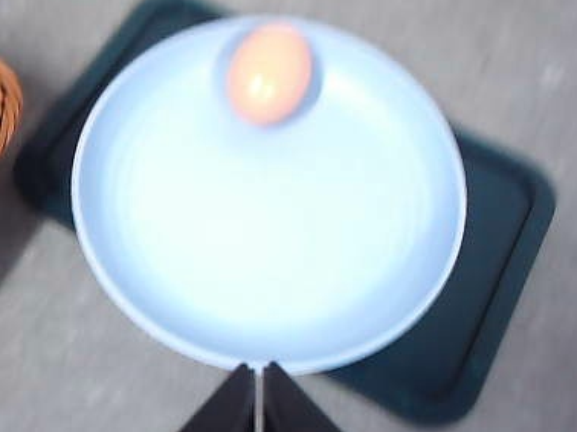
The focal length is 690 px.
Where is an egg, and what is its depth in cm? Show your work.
Location: (267, 78)
Edge pixels: (269, 23), (269, 124)
Size in the image = 124 - 23 = 101 px
True size ≈ 5.4 cm
Depth = focal length · true size / size in the image = 690 · 5.4 / 101 = 36.9 cm
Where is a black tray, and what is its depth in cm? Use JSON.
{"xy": [428, 376], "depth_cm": 34.2}
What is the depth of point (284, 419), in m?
0.099
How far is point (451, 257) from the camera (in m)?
0.338
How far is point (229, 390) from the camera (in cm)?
11.0
